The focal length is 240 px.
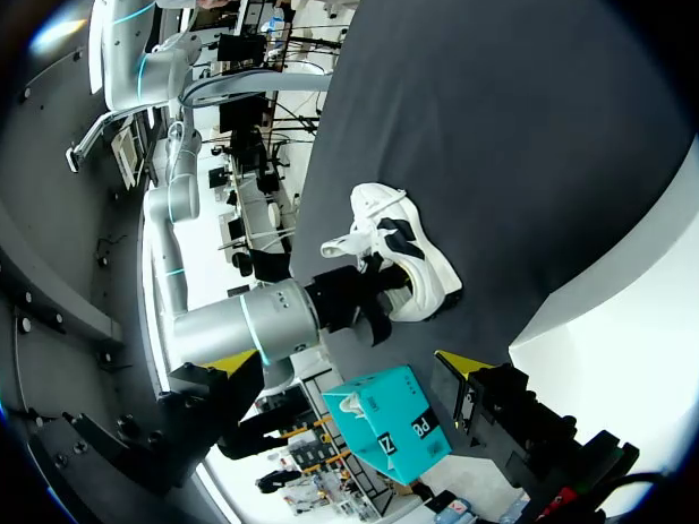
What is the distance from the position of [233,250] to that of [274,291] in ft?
11.860

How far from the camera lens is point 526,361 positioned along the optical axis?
143 millimetres

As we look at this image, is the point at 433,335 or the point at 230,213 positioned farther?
the point at 230,213

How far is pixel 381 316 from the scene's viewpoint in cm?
29.9

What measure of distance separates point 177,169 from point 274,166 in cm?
318.6

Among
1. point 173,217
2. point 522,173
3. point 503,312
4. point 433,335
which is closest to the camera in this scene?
point 522,173

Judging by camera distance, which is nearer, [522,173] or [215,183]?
[522,173]

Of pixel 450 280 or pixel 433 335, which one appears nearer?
pixel 450 280

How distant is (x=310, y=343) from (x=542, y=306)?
289 mm

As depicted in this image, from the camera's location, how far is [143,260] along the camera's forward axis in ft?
8.866

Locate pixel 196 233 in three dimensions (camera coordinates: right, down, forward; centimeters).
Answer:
(-267.3, -50.4, 355.6)

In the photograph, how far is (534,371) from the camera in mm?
136

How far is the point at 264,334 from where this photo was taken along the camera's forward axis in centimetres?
25.1

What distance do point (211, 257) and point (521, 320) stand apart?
4.057 meters

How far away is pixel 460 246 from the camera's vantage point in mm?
342

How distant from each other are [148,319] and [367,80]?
3599 millimetres

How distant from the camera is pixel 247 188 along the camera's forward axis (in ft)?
13.674

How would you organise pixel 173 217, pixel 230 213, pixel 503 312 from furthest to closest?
pixel 230 213, pixel 173 217, pixel 503 312

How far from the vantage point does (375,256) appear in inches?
12.97

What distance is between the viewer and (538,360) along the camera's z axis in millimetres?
132

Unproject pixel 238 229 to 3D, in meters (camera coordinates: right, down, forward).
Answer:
(-1.801, -0.538, 3.571)

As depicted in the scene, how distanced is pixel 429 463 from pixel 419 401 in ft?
0.588

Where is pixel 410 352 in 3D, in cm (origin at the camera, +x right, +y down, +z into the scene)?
(14.3, 21.2, 51.9)
